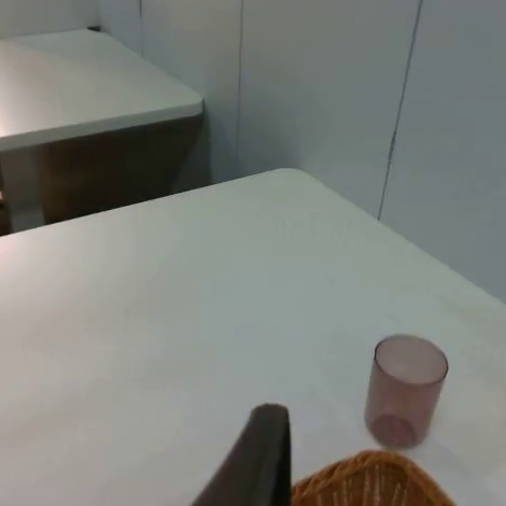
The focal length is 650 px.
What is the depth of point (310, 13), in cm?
102.2
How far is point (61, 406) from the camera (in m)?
0.652
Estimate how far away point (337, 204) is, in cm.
106.4
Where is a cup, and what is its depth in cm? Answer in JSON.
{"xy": [407, 389], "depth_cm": 58.5}
